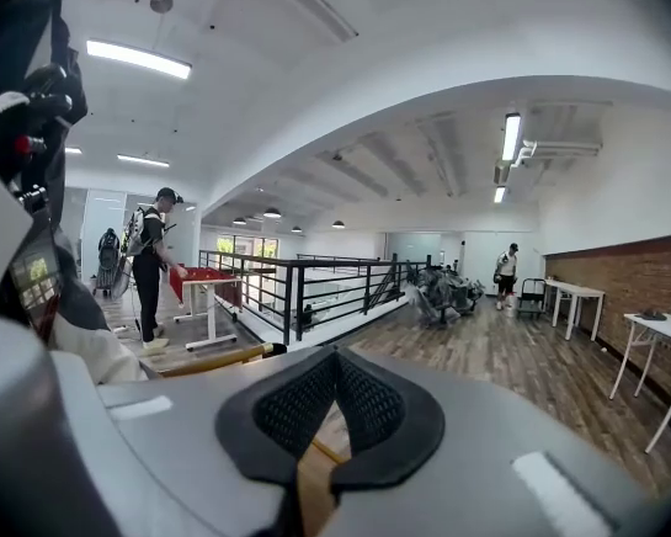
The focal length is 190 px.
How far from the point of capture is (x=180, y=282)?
144.2cm

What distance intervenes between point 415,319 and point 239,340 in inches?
110.73

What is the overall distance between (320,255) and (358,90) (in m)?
4.59

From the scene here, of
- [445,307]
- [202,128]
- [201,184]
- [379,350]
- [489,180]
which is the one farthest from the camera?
[201,184]

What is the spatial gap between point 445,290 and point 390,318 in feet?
4.14

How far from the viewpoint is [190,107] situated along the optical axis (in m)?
2.19

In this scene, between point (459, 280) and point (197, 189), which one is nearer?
point (459, 280)

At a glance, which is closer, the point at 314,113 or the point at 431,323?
the point at 314,113

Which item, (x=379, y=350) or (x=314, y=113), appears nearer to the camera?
(x=314, y=113)

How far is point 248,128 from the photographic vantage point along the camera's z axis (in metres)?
2.71

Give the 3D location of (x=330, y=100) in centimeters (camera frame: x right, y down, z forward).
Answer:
(-5.2, -158.4, 136.8)

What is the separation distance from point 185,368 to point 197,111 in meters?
4.38

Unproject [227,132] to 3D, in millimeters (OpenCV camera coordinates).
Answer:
(-2398, -2934, 3132)

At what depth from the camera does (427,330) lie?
2.64 meters

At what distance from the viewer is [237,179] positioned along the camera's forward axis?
9.110ft

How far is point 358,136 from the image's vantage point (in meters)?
1.38

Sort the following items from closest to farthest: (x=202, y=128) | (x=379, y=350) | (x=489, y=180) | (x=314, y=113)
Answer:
1. (x=314, y=113)
2. (x=379, y=350)
3. (x=202, y=128)
4. (x=489, y=180)

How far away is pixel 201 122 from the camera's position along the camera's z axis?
267.5 centimetres

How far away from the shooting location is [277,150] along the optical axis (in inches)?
75.52

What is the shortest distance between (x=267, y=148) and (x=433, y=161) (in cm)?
354.4

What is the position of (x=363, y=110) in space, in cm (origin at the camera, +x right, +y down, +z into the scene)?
(21.4, -119.8, 112.6)

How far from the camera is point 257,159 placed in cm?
227.3

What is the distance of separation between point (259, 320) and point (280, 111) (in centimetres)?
291.5
